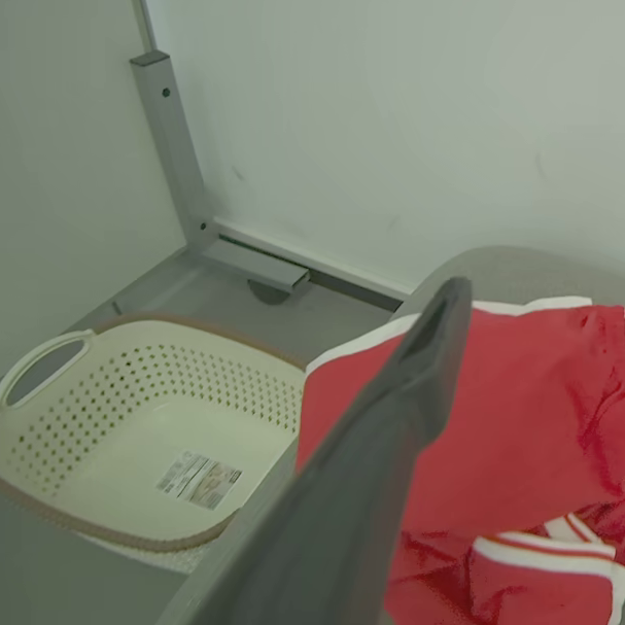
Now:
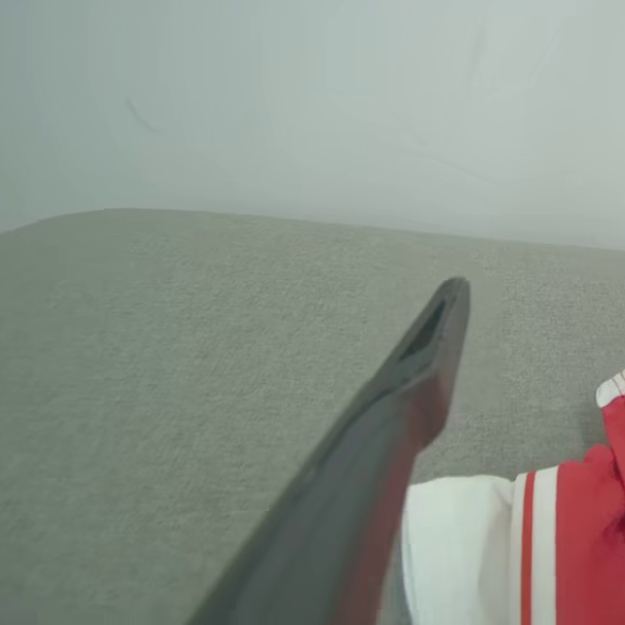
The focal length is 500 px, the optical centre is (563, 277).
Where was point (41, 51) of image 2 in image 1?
[492, 109]
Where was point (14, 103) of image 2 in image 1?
[460, 140]
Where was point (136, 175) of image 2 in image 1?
[524, 206]
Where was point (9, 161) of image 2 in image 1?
[440, 176]
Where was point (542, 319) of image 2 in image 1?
out of view
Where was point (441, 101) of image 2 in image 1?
out of view
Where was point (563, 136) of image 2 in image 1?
out of view
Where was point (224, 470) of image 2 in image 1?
out of view
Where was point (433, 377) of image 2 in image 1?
on the gripper
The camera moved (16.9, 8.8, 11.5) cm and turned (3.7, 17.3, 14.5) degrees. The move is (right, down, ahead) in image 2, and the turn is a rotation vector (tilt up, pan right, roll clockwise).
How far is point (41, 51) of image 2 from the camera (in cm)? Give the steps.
Match in image 1: (492, 109)
Lens distortion: too large to triangulate
Estimated depth ≈ 41.3 cm
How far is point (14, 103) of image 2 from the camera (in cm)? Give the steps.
Match in image 1: (460, 140)
Lens distortion: too large to triangulate
Estimated depth ≈ 42.8 cm
